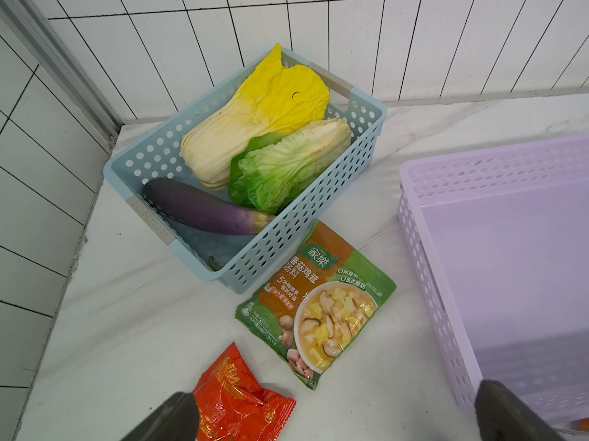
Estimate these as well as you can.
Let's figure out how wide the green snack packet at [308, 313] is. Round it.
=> 0.14 m
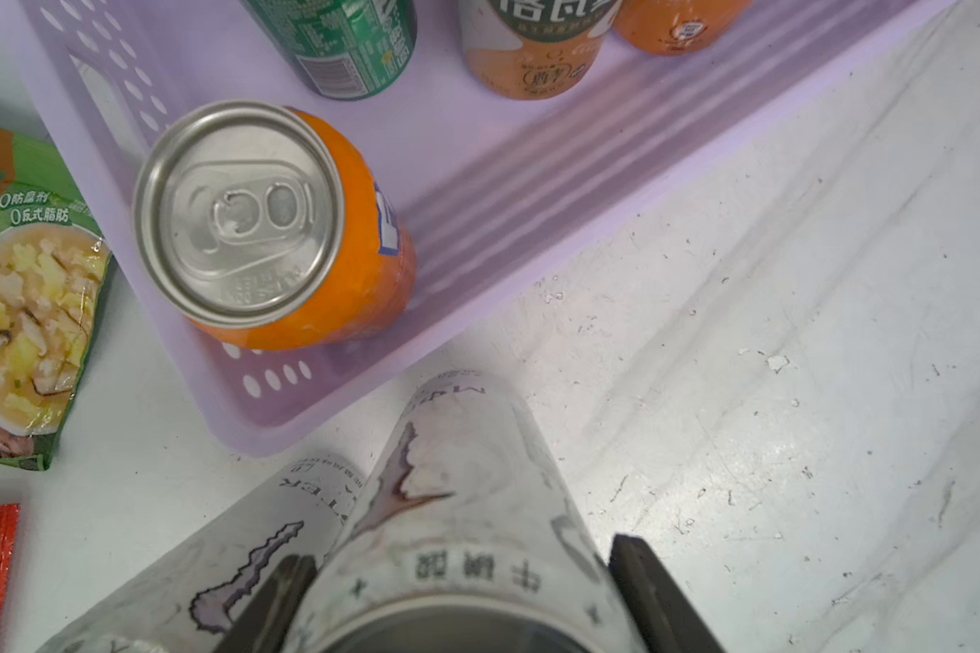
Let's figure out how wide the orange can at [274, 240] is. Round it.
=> 0.06 m
